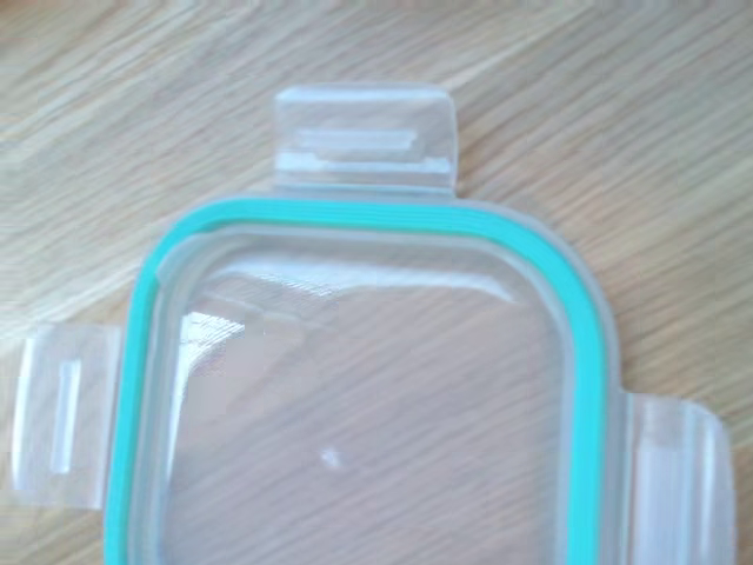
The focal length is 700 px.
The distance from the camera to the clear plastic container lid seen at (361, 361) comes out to 18 centimetres.
